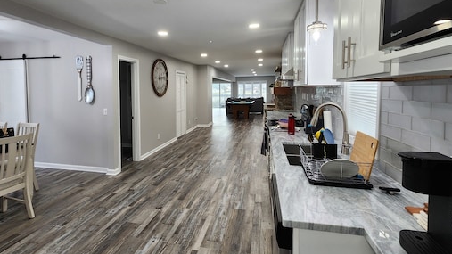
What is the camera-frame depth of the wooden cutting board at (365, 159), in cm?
146.9
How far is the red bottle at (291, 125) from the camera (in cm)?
310.7
